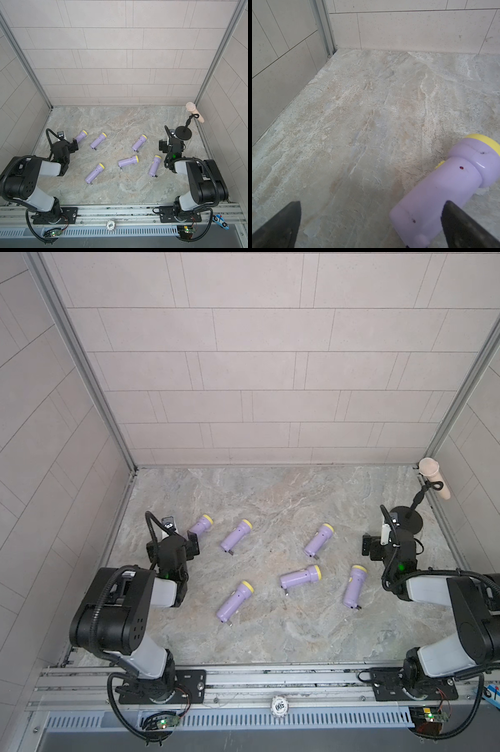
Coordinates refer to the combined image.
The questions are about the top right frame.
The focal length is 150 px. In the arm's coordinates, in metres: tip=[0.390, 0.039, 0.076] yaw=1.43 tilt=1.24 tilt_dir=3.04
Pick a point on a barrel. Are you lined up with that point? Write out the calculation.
Barrel: pixel (447, 189)
Where the gripper would land if it went straight down: (377, 229)
Gap right in the picture ≈ 0.064 m
Gap up in the picture ≈ 0.020 m
Picture right, in the arm's axes = (cos(yaw), sin(yaw)) = (cos(1.43), sin(1.43)) = (0.140, 0.990)
Picture up, in the arm's axes = (-sin(yaw), cos(yaw)) = (-0.990, 0.140)
Move = gap right * picture right + gap up * picture up = 0.064 * (0.140, 0.990) + 0.020 * (-0.990, 0.140) = (-0.011, 0.066) m
Target = tip + move = (0.390, 0.039) + (-0.011, 0.066) = (0.379, 0.105) m
Distance to move = sqrt((-0.011)^2 + 0.066^2) = 0.067 m
Lined up (within 0.02 m)? 0.067 >= 0.02, so no
